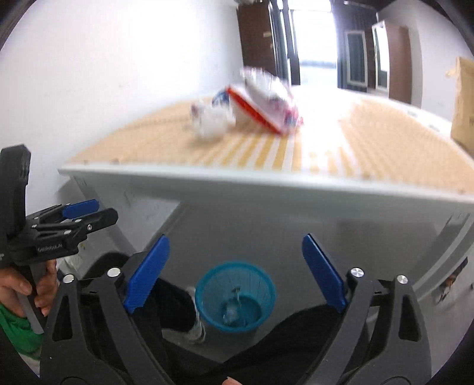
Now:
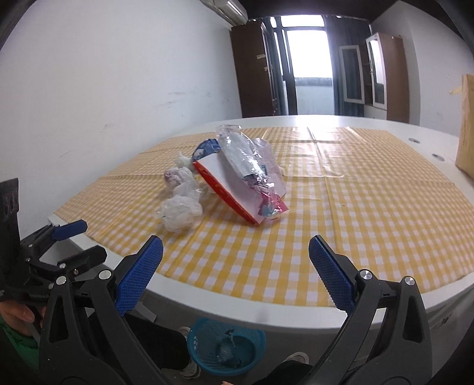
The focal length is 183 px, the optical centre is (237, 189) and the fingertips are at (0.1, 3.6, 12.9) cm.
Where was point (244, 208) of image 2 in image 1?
[271, 121]
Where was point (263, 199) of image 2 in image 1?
[286, 115]
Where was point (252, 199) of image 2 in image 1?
[277, 116]
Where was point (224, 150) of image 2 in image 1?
[251, 81]
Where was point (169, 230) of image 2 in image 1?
[203, 139]
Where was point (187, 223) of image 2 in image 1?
[221, 131]
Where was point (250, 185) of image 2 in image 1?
[275, 106]
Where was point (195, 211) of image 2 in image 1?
[230, 119]
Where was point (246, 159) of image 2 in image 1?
[271, 88]
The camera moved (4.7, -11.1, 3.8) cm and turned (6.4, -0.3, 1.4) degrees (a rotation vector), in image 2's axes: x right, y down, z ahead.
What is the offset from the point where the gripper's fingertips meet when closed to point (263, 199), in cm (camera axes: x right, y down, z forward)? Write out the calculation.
Same point in image 1: (286, 115)
Lens distortion: too large to triangulate
Depth by eye ~ 26.4 cm
Right of the camera = (x - centre x) * depth / focal length = (263 - 237) * 26.4 / 183 = 3.8 cm
Down from the camera = (y - centre y) * depth / focal length = (199 - 189) * 26.4 / 183 = 1.4 cm
From the fingertips = (right, down, depth) - fingertips = (3.8, 1.4, 26.4) - (0.1, 3.6, 12.9) = (3.7, -2.2, 13.5) cm
Would closing now pinch that exact spot? no
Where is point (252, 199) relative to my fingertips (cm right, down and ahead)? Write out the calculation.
Same point in image 1: (277, 116)
Lens distortion: too large to triangulate
Depth by eye ~ 27.8 cm
Right of the camera = (x - centre x) * depth / focal length = (252 - 237) * 27.8 / 183 = 2.3 cm
Down from the camera = (y - centre y) * depth / focal length = (199 - 189) * 27.8 / 183 = 1.5 cm
From the fingertips = (right, down, depth) - fingertips = (2.3, 1.5, 27.8) - (0.1, 3.6, 12.9) = (2.2, -2.1, 14.9) cm
Would closing now pinch that exact spot? no
